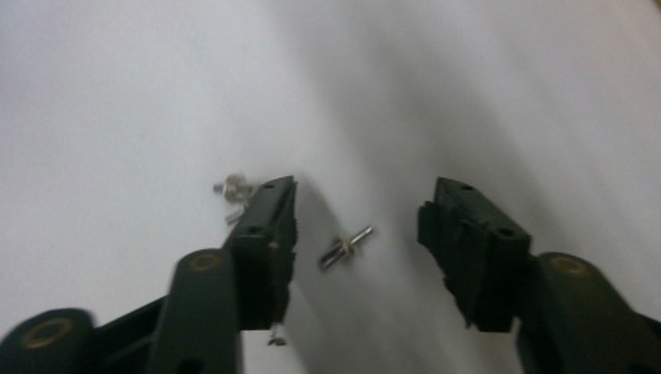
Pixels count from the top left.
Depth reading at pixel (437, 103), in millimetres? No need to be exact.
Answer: 119 mm.
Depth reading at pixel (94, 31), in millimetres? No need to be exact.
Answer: 116 mm.
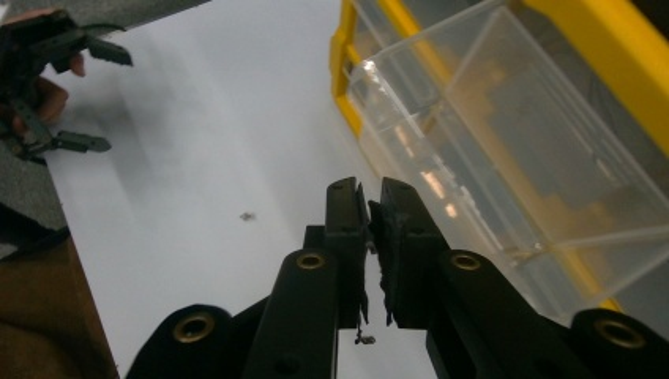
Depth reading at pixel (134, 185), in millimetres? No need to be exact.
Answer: 415 mm.
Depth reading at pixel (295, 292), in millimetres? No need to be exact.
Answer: 62 mm.
